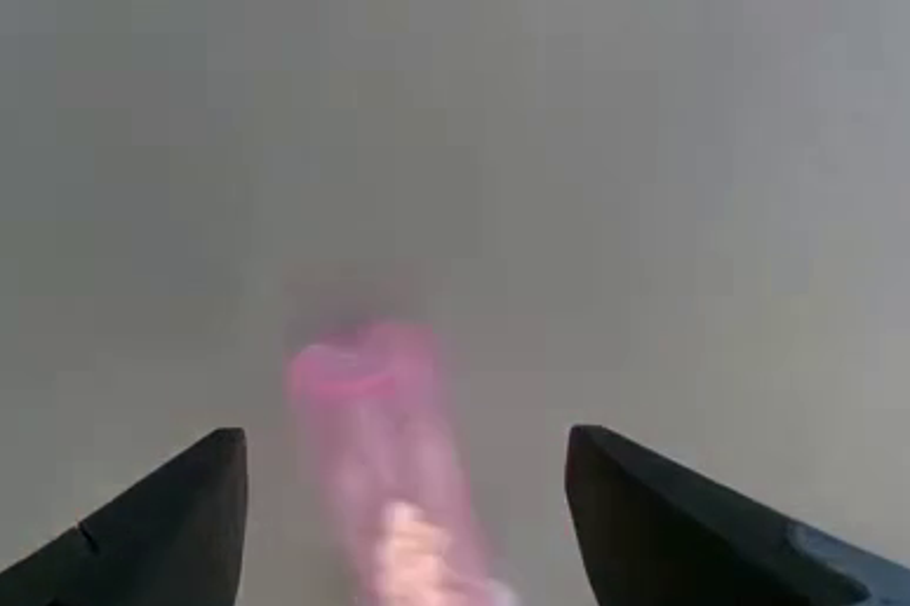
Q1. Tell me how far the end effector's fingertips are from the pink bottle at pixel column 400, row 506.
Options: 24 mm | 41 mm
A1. 24 mm

